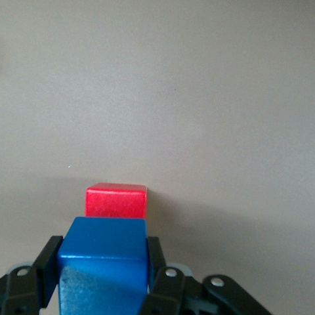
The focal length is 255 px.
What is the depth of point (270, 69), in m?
0.281
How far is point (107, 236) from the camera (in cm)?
15.6
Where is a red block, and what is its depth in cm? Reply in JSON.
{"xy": [117, 200], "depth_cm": 20.0}
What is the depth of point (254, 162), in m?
0.284
